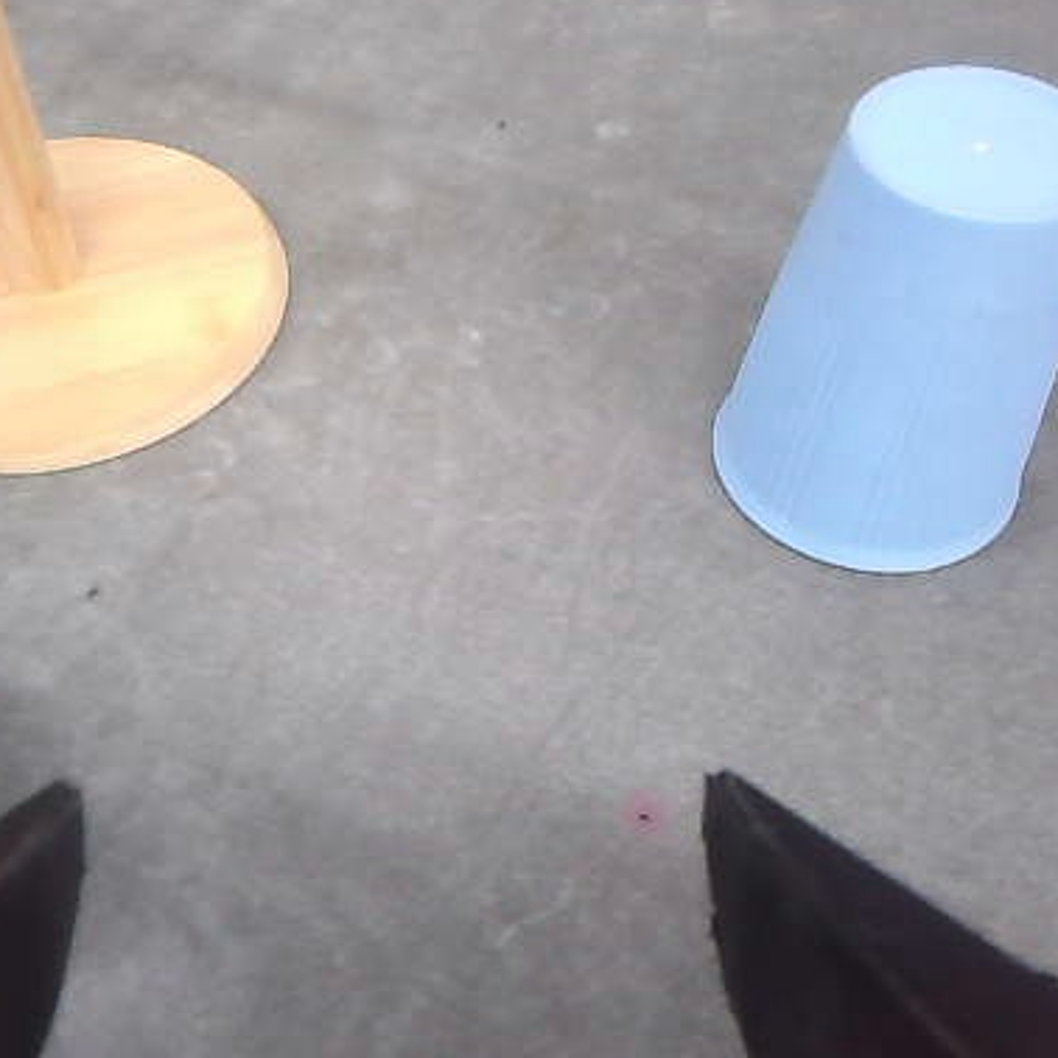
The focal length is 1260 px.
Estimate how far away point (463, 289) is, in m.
0.42
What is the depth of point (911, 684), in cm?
32.2
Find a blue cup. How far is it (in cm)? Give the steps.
Pixel: (880, 415)
Opposite edges: (823, 561), (1031, 80)
Span in pixels = sqrt((1031 - 823)^2 + (561 - 80)^2) = 524 px
True span ≈ 12.7 cm
Depth = focal length * true span / span in pixels = 1260 * 12.7 / 524 = 30.5 cm
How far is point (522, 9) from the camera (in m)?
0.52
